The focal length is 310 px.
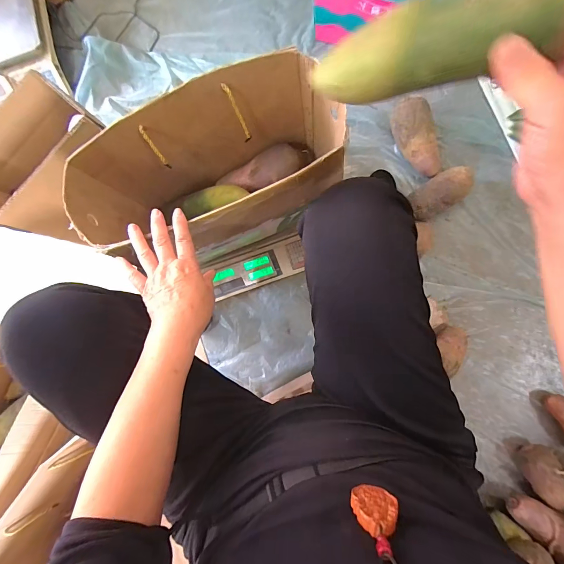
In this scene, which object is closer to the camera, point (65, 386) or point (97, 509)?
point (97, 509)

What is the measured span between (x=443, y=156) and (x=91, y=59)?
89.7cm

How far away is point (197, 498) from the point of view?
35.1cm

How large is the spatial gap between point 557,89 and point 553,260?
0.113 metres

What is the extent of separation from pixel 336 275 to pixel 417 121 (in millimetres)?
519

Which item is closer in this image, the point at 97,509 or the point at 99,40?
the point at 97,509

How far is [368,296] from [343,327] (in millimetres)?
44

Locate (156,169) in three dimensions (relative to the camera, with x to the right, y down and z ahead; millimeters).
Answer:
(-228, -204, 564)

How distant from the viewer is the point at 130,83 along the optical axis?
830 mm

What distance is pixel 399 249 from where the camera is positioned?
1.068 feet

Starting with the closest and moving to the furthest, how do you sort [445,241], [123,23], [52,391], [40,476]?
[52,391], [40,476], [445,241], [123,23]

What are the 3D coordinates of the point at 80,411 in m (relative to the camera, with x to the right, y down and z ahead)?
(-0.221, 0.142, 0.342)

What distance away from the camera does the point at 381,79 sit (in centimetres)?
25.5

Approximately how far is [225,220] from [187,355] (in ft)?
0.600

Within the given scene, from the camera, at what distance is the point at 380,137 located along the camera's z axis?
2.421 ft

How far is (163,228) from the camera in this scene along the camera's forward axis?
39.3 cm

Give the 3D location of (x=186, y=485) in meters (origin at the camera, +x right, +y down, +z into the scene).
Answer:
(-0.110, 0.235, 0.359)

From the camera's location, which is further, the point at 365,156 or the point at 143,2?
the point at 143,2

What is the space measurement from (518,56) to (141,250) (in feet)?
1.265

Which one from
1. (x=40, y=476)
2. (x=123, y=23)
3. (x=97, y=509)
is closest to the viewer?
(x=97, y=509)

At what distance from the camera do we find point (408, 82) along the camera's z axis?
24.6 centimetres

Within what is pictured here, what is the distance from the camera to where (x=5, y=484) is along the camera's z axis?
527 millimetres

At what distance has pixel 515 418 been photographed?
0.678m
